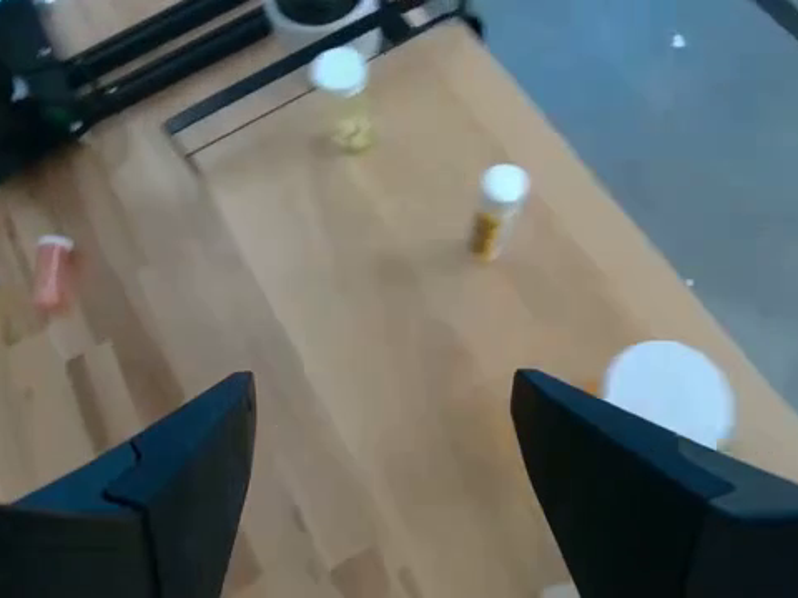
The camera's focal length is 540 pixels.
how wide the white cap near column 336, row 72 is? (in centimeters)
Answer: 2.9 cm
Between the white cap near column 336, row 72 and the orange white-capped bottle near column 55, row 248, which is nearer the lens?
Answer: The white cap
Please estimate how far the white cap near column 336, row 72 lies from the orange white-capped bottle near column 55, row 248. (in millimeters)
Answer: 330 mm
